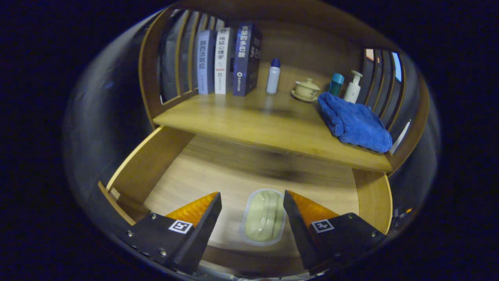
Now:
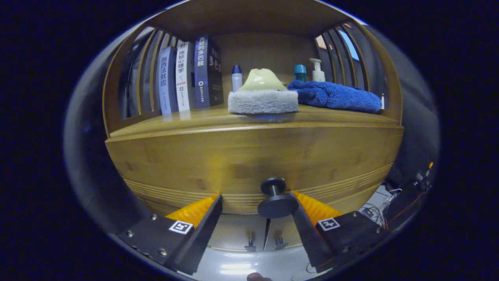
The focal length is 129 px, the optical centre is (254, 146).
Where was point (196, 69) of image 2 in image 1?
[236, 60]
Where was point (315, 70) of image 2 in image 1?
[353, 83]
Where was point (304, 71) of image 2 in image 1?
[341, 81]
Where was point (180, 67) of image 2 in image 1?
[219, 54]
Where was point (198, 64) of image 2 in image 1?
[239, 54]
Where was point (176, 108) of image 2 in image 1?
[213, 91]
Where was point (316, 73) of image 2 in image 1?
[352, 86]
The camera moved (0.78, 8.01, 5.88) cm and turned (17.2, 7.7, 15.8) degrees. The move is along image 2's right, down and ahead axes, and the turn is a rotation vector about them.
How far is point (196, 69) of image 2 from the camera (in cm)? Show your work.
Match in image 1: (236, 60)
Lens distortion: too large to triangulate
Estimated depth ~ 24.5 cm
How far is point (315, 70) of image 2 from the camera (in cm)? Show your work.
Match in image 1: (353, 83)
Lens distortion: too large to triangulate
Estimated depth ~ 32.0 cm
